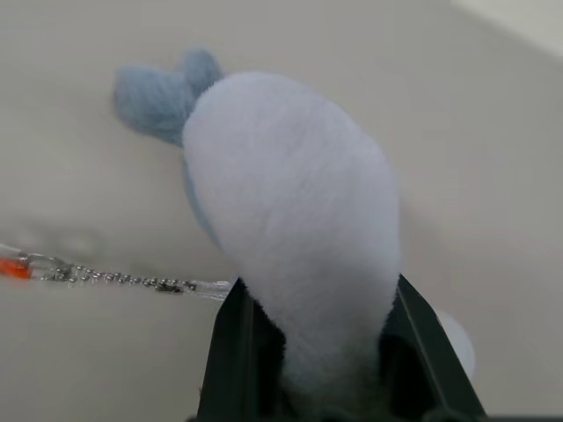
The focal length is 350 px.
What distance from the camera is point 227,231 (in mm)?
64

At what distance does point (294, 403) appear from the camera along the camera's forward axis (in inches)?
2.48

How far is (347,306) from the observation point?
61mm

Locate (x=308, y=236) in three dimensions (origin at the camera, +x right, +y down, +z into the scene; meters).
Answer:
(0.005, 0.005, 0.061)

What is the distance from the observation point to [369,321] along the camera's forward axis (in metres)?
0.06

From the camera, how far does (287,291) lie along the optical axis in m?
0.06

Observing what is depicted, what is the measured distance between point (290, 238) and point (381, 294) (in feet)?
0.06

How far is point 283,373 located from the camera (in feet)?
0.21

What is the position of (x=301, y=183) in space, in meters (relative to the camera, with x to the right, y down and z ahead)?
(0.004, -0.005, 0.062)

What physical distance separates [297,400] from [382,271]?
2.8 centimetres

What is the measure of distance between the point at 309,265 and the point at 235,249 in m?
0.01

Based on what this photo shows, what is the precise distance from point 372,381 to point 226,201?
43mm

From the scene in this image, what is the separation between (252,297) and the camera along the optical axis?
66mm

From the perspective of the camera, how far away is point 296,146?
64 mm

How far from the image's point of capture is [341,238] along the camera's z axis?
0.200ft

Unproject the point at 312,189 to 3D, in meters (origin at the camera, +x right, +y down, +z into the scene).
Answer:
(0.006, -0.004, 0.062)

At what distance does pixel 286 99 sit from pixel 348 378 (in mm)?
54

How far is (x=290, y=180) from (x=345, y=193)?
0.01 meters
